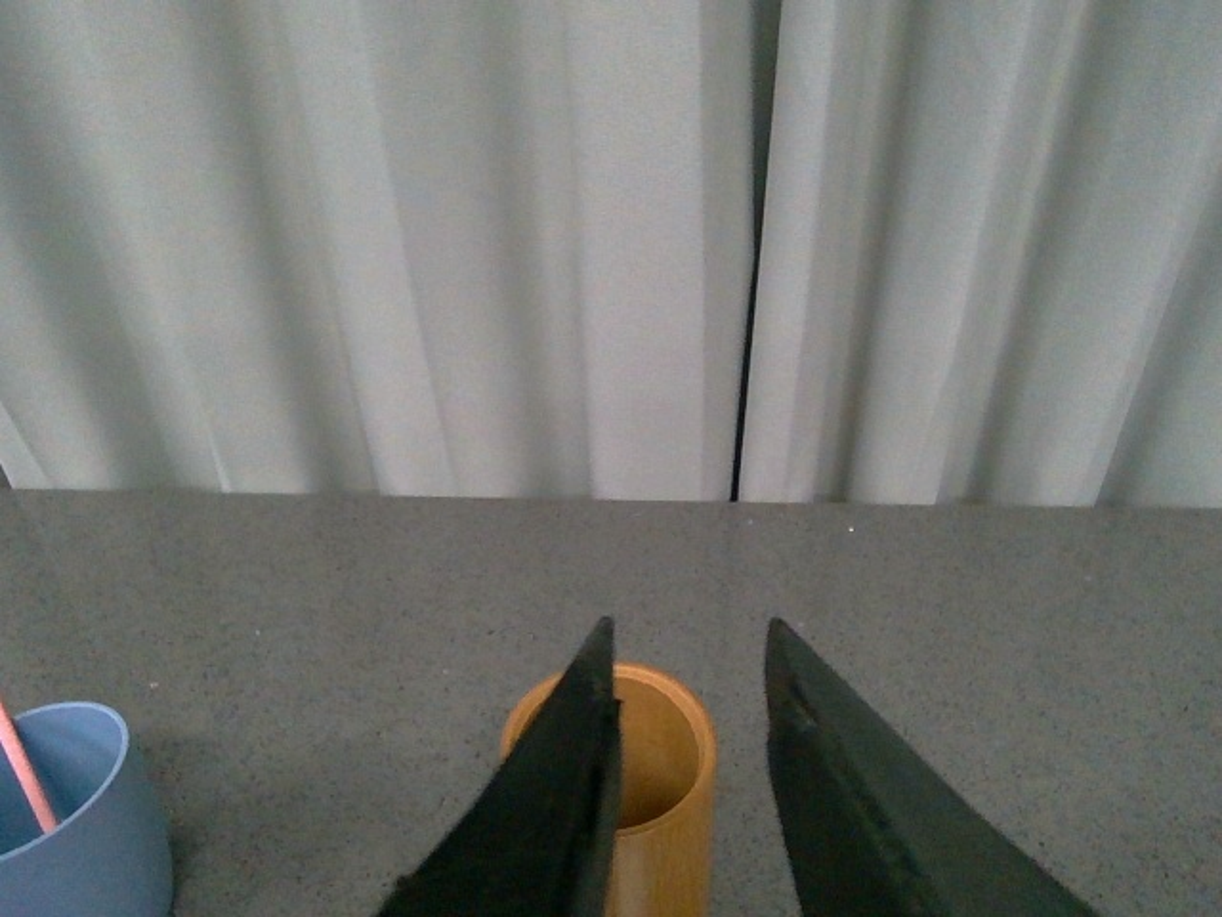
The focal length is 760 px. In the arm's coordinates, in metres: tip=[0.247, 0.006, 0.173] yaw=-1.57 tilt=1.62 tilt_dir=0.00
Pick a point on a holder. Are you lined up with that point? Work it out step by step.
Holder: pixel (659, 753)
Where the gripper would land if lowered straight down: below the image
Gap right in the image ≈ 0.006 m
Gap up in the image ≈ 0.153 m
Image right, in the arm's axes = (cos(yaw), sin(yaw)) = (cos(-1.57), sin(-1.57)) = (0.001, -1.000)
Image up, in the arm's axes = (-sin(yaw), cos(yaw)) = (1.000, 0.001)
Move = gap right × image right + gap up × image up = 0.006 × (0.001, -1.000) + 0.153 × (1.000, 0.001) = (0.153, -0.006) m
Target = tip + move = (0.247, 0.006) + (0.153, -0.006) = (0.400, 0.000) m
Length of the move = √(0.153² + (-0.006)²) = 0.153 m
Lined up (within 0.02 m)? 0.153 ≥ 0.02, so no
